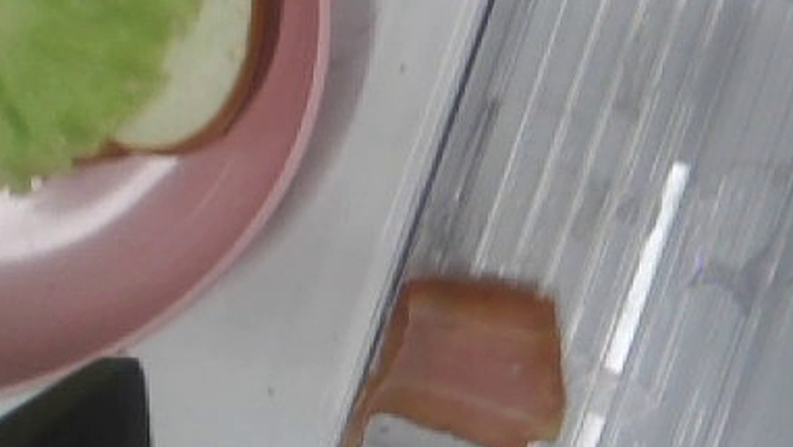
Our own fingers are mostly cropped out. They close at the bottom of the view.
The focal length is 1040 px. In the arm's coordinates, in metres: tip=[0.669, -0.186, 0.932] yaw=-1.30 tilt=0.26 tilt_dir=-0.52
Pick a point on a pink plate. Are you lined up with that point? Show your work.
Pink plate: at (7, 290)
Going straight down, the gripper lands at: (417, 160)
Error right in the picture ≈ -0.108 m
Error up in the picture ≈ -0.031 m
Picture right, in the arm's axes = (cos(yaw), sin(yaw)) = (cos(-1.30), sin(-1.30)) = (0.267, -0.964)
Picture up, in the arm's axes = (-sin(yaw), cos(yaw)) = (0.964, 0.267)
Move = error right × picture right + error up × picture up = -0.108 × (0.267, -0.964) + (-0.031) × (0.964, 0.267) = (-0.059, 0.096) m
New position = tip + move = (0.669, -0.186) + (-0.059, 0.096) = (0.610, -0.090) m
Length of the move = √((-0.059)² + 0.096²) = 0.113 m
Lined up (within 0.02 m)? 0.113 ≥ 0.02, so no
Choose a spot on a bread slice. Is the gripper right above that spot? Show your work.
Bread slice: at (210, 57)
Going straight down, the gripper lands at: (417, 160)
Error right in the picture ≈ -0.054 m
Error up in the picture ≈ 0.031 m
Picture right, in the arm's axes = (cos(yaw), sin(yaw)) = (cos(-1.30), sin(-1.30)) = (0.267, -0.964)
Picture up, in the arm's axes = (-sin(yaw), cos(yaw)) = (0.964, 0.267)
Move = error right × picture right + error up × picture up = -0.054 × (0.267, -0.964) + 0.031 × (0.964, 0.267) = (0.015, 0.060) m
New position = tip + move = (0.669, -0.186) + (0.015, 0.060) = (0.684, -0.126) m
Length of the move = √(0.015² + 0.060²) = 0.062 m
Lined up (within 0.02 m)? 0.062 ≥ 0.02, so no
